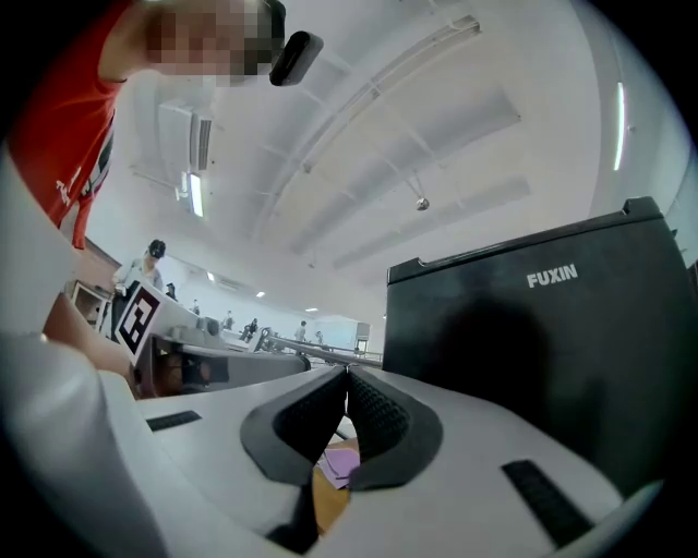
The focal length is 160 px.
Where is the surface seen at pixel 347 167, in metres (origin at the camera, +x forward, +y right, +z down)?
(2.369, -0.029, -1.878)

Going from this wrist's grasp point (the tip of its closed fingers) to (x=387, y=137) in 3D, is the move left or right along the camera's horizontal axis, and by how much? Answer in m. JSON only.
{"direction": "right", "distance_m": 0.546}

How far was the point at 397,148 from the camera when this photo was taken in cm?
197.3

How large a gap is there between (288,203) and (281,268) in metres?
2.137

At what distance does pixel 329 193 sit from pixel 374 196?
2.782ft

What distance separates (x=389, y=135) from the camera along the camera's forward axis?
1807mm

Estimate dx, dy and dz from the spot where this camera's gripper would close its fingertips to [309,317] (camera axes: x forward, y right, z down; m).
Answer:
(5.370, -1.357, 1.160)

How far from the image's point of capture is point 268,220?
3.377m

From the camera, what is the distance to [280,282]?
15.546 ft

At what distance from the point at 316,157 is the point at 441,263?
269.4cm

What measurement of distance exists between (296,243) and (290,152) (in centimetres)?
266.3

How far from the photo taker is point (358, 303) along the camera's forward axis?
6.165 m

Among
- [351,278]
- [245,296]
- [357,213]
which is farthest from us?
[351,278]

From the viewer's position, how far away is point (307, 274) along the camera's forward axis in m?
5.127

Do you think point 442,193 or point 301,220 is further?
point 301,220

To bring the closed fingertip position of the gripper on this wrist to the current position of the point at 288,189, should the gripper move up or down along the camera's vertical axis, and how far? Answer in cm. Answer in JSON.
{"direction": "up", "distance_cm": 168.6}

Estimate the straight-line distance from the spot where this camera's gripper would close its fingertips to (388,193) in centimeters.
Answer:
323.6

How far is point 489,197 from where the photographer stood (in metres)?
2.324

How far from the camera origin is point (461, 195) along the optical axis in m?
2.475

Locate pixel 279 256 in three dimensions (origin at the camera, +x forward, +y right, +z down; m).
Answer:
(4.636, -2.053, -0.758)

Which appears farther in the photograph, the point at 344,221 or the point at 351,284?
the point at 351,284

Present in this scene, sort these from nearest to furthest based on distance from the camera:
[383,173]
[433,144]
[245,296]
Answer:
[433,144] → [383,173] → [245,296]

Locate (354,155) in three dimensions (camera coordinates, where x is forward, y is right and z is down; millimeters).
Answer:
(2167, 90, -1955)

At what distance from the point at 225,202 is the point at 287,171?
1.845 meters

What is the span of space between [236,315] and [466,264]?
18.642 ft

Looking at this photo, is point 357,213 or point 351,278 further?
point 351,278

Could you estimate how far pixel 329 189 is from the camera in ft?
9.216
